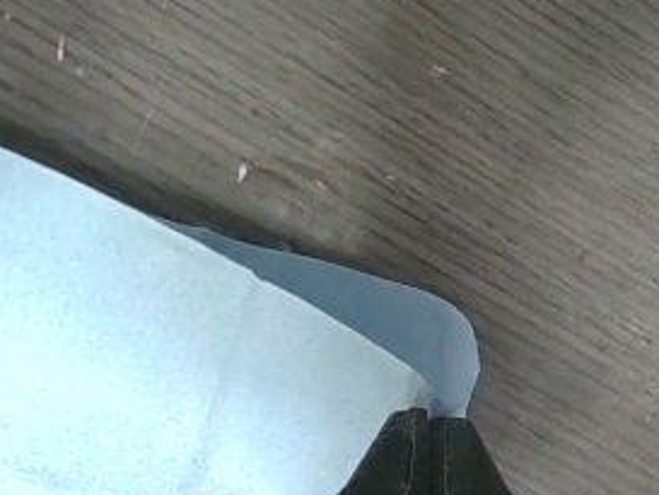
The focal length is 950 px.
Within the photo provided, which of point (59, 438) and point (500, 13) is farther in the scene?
point (59, 438)

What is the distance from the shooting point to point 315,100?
157 millimetres

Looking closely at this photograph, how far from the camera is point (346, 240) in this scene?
0.163 meters

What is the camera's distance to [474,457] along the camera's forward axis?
0.118 metres

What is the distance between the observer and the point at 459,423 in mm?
136

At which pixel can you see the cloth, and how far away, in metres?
(49, 341), 0.172 metres

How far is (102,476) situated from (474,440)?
0.081 meters

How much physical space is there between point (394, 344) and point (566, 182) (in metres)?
0.040

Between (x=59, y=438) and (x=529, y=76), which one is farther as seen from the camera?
(x=59, y=438)

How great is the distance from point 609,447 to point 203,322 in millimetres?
75

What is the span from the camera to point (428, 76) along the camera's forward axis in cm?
15.3

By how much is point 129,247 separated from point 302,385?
37 mm

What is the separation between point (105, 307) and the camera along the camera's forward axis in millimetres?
169

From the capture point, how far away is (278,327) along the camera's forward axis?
0.538 ft

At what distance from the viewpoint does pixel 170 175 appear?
0.165 metres

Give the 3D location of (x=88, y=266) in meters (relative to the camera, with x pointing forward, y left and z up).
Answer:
(0.168, 0.041, -0.004)

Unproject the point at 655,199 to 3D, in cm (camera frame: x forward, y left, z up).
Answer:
(15.2, -5.4, 0.8)
